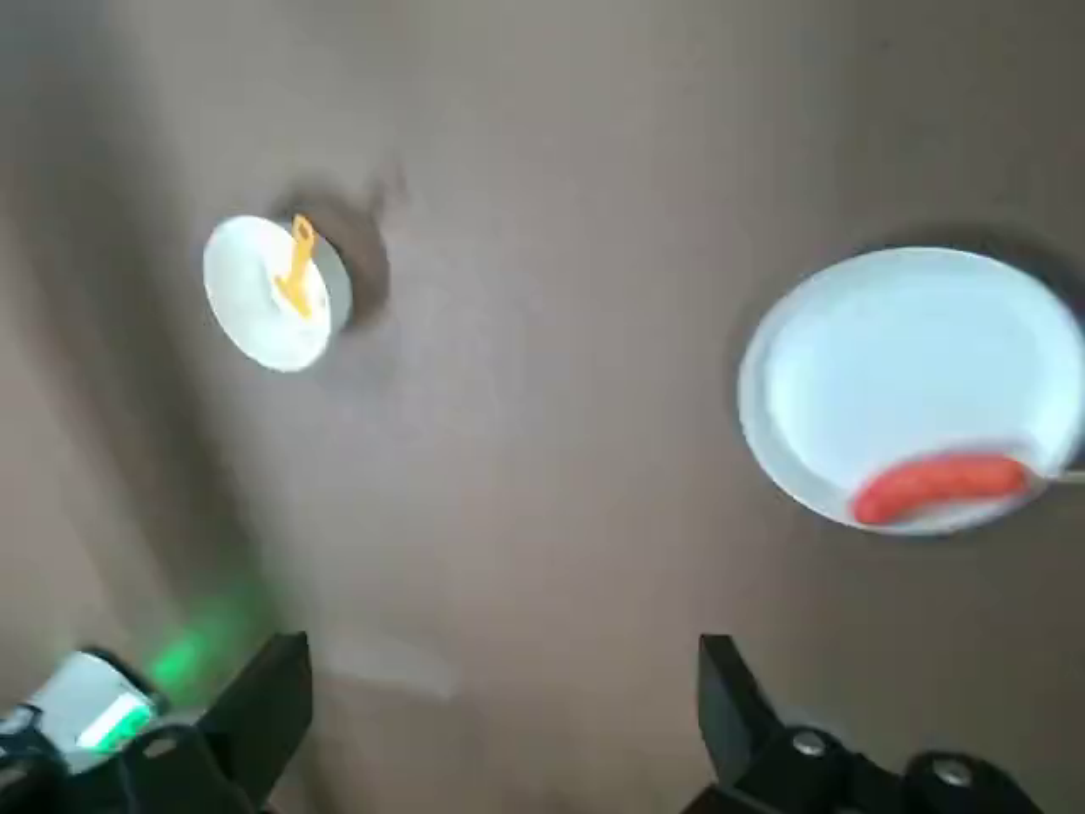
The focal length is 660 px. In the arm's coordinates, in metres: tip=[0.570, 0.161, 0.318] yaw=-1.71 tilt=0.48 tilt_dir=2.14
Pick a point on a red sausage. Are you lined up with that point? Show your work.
Red sausage: pixel (955, 475)
Spot straight below the gripper: (713, 304)
Offset right in the picture ≈ 0.153 m
Offset up in the picture ≈ -0.084 m
Picture right, in the arm's axes = (cos(yaw), sin(yaw)) = (cos(-1.71), sin(-1.71)) = (-0.139, -0.990)
Picture up, in the arm's axes = (-sin(yaw), cos(yaw)) = (0.990, -0.139)
Move = offset right × picture right + offset up × picture up = 0.153 × (-0.139, -0.990) + (-0.084) × (0.990, -0.139) = (-0.104, -0.140) m
Goal = tip + move = (0.570, 0.161) + (-0.104, -0.140) = (0.466, 0.021) m
Distance to move = √((-0.104)² + (-0.140)²) = 0.174 m
Lined up (within 0.02 m)? 0.174 ≥ 0.02, so no
